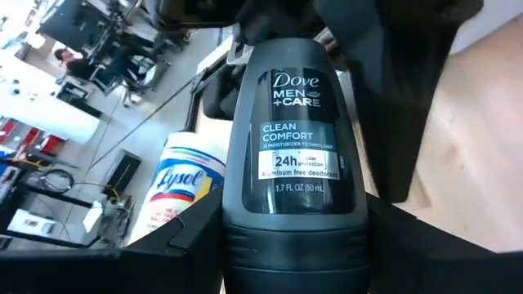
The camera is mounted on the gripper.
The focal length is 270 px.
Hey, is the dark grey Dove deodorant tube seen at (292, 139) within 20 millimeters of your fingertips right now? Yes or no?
no
